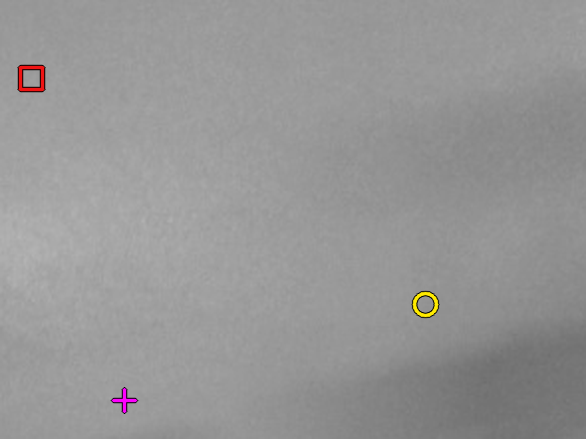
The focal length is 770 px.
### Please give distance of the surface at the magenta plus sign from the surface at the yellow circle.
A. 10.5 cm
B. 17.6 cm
A

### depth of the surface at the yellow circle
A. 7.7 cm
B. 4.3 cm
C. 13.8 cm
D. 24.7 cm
D

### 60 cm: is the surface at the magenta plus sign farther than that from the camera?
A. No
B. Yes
A

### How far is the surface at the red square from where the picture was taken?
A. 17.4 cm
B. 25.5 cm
B

